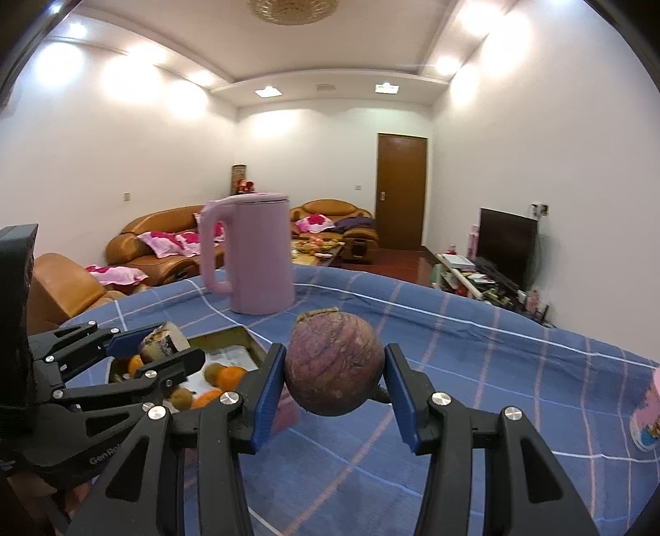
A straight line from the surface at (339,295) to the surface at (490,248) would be 172 centimetres long.
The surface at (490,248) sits 167 centimetres from the camera.
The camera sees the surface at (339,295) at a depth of 47 centimetres.
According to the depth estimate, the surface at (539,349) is 27 centimetres from the camera.
